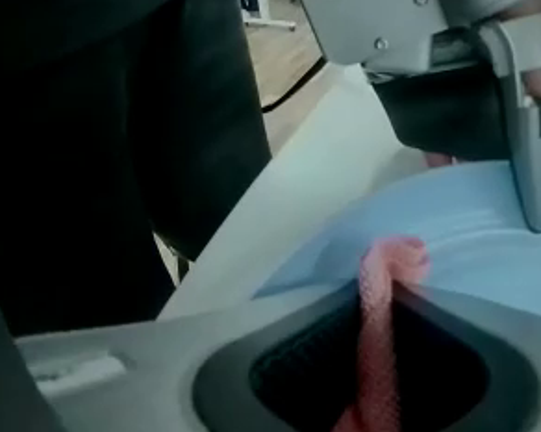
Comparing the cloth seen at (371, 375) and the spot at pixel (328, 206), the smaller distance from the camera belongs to the cloth seen at (371, 375).
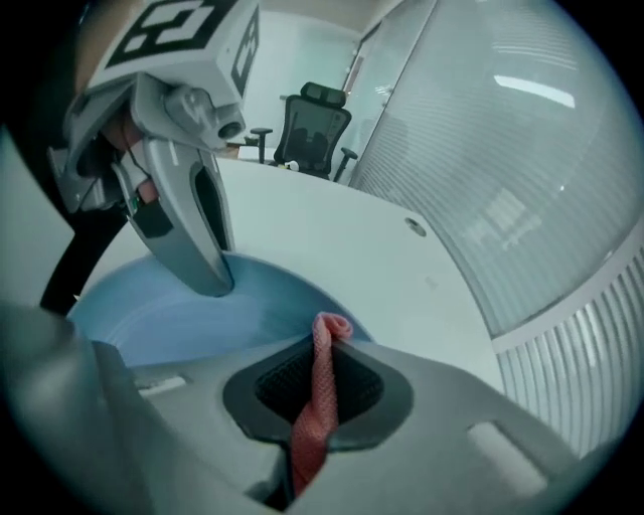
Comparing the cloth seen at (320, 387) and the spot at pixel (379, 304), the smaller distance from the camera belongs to the cloth seen at (320, 387).
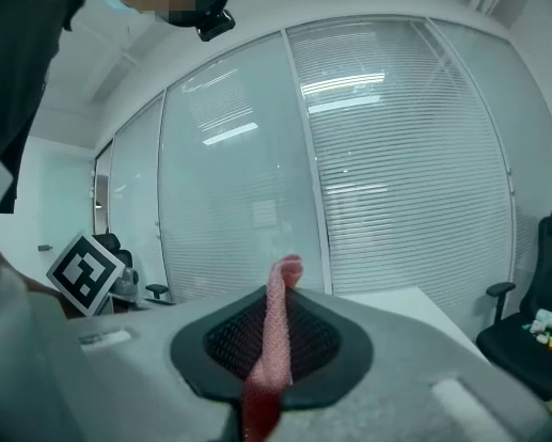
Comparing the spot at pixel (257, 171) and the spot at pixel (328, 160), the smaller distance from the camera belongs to the spot at pixel (328, 160).
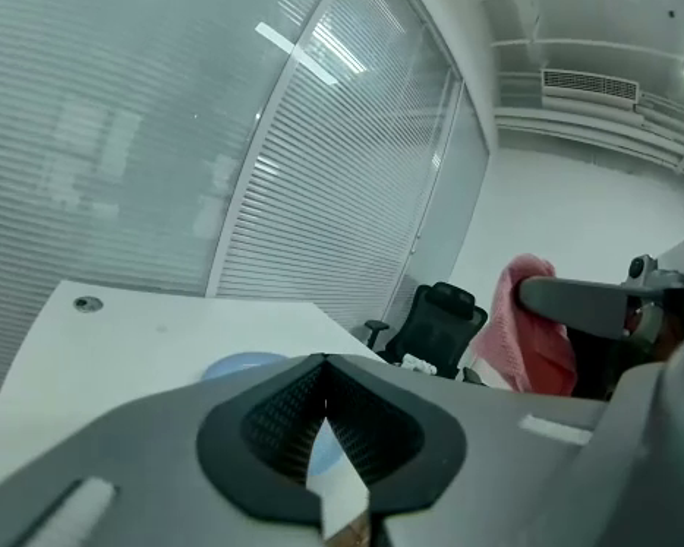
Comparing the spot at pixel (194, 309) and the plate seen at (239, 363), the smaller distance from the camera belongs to the plate seen at (239, 363).
